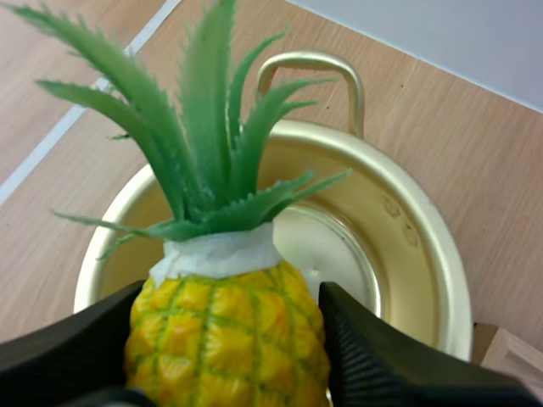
**How far away does the surface at (356, 226) sit from the point where this was shot?**
About 19.2 centimeters

**I want to know how far the surface at (456, 74) is from the camera.**
About 23.6 centimeters

**I need the actual distance from the surface at (356, 226) to the surface at (433, 140), not the on-screen one.**
About 8.9 centimeters

**Estimate depth: the surface at (111, 146).**
About 24.9 centimeters

**Say the depth of the surface at (403, 89).**
About 23.8 centimeters

